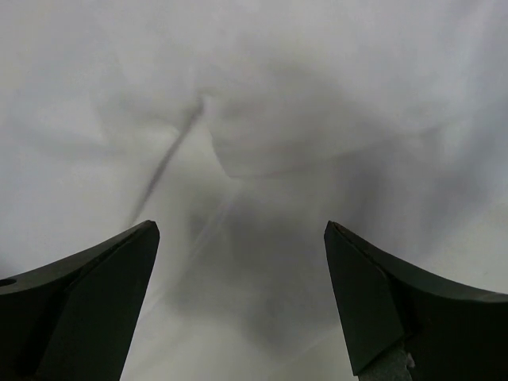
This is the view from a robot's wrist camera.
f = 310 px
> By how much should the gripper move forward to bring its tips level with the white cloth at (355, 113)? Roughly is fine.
around 4 cm
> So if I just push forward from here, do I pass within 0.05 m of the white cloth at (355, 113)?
no
